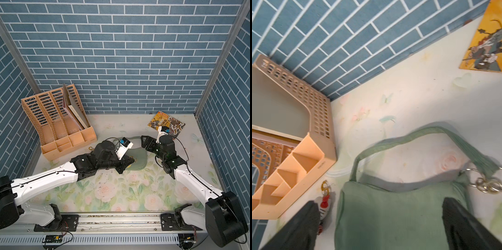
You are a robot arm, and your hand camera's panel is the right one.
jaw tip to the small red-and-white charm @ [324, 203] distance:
34.9 cm
